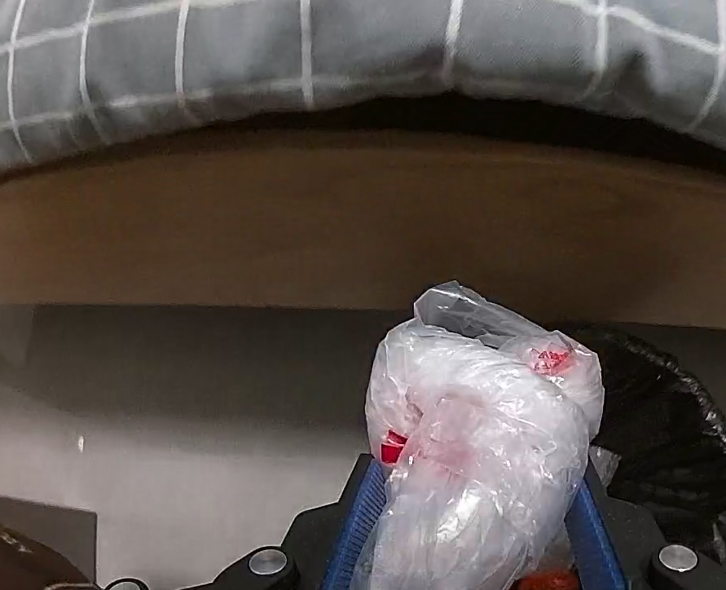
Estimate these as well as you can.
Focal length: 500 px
Is the separation between point column 671, row 97 and the camera under 20 cm?
yep
As seen in the photo, which lies farther from the camera: point column 574, row 527 or point column 543, row 281?
point column 543, row 281
Compute the depth of point column 575, row 298 in camera coordinates. Use centimetres. Roughly is fine. Leave out the unit.
32
If I'm looking through this camera, how far away is point column 214, row 275? Use centimetres. Roughly is fine. Leave out the unit.
34
Which lies at a shorter distance from the camera: point column 241, row 280 or point column 175, row 129?
point column 175, row 129
Distance from point column 574, row 527 to point column 671, row 97? Use centimetres. Roughly is fine. Leave out the unit.
15
